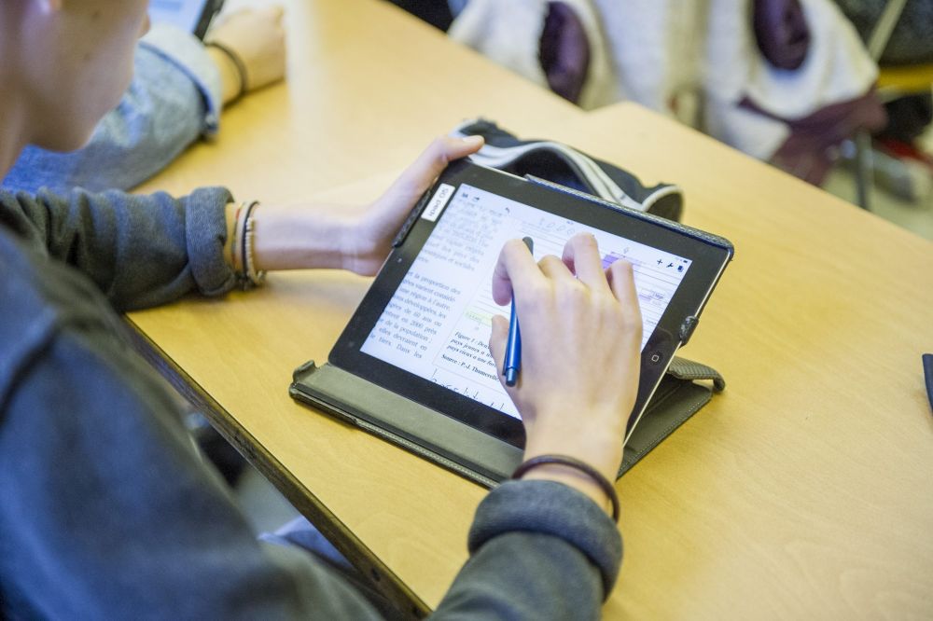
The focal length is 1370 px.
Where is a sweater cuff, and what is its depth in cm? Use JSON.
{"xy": [551, 521], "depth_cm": 86.5}
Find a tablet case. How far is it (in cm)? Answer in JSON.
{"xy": [482, 446], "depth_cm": 101.0}
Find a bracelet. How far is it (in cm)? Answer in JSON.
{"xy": [577, 466], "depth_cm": 89.3}
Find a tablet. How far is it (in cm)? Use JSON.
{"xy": [460, 306], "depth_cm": 107.3}
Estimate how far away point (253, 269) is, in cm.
122.2
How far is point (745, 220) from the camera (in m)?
1.325
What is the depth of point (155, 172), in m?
1.429
